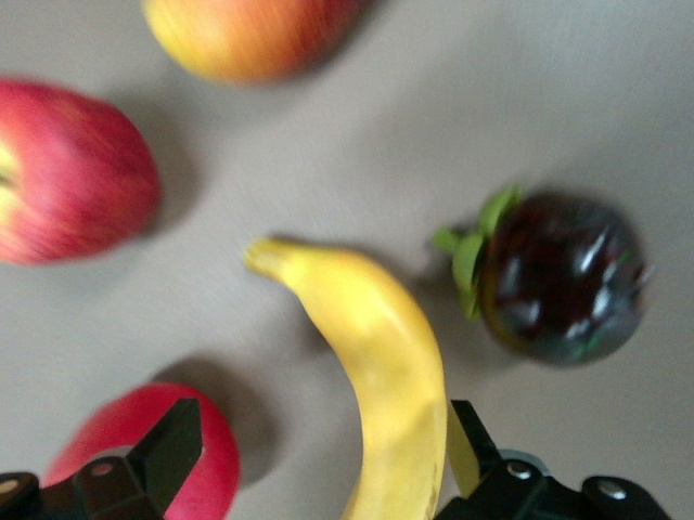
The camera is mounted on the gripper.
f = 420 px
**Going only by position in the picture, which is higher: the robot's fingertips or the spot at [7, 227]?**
In the picture, the spot at [7, 227] appears higher than the robot's fingertips.

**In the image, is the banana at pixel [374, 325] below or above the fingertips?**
In the image, the banana at pixel [374, 325] is above the fingertips.

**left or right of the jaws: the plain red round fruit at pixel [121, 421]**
Left.

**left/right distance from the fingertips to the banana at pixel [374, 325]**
I'd say 1.9 cm to the right.

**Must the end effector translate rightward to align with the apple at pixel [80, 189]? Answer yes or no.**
No.

